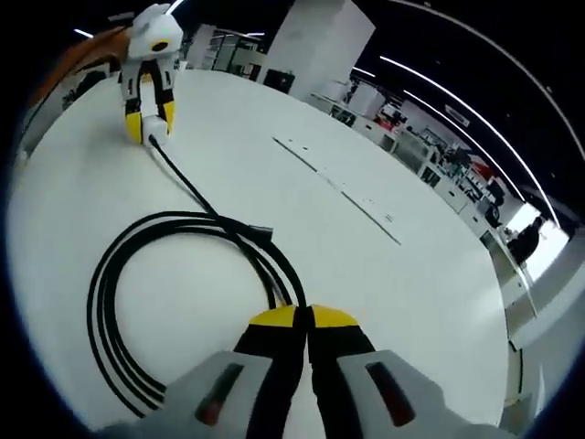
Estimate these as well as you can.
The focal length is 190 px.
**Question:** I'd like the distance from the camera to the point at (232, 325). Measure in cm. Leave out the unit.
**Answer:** 11.0

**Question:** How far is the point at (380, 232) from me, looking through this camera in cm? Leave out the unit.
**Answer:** 26.3

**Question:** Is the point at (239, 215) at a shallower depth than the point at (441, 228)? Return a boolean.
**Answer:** True

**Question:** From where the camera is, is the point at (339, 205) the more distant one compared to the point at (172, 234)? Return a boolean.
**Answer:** True

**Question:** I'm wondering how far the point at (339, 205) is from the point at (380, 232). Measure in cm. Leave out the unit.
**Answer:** 7.2

